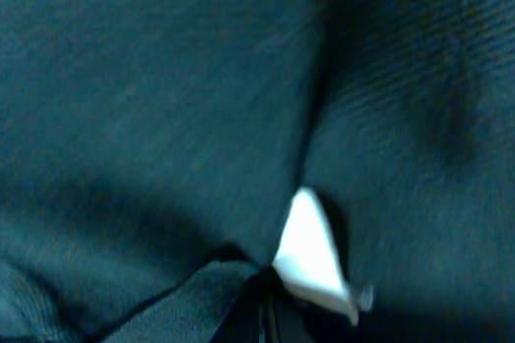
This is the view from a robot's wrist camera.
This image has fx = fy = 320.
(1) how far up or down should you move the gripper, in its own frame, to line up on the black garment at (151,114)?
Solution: It's 51 millimeters up in the gripper's frame.
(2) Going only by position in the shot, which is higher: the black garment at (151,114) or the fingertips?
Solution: In the shot, the black garment at (151,114) appears higher than the fingertips.
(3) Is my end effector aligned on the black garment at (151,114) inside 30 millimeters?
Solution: No
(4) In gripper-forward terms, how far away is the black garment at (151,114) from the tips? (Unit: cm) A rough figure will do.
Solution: Something like 1 centimeter.
